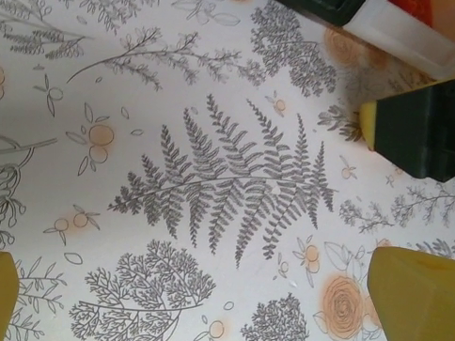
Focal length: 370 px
In a straight line, how far is the floral cloth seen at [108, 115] from the fingertips in inches? Number only. Answer: 4.6
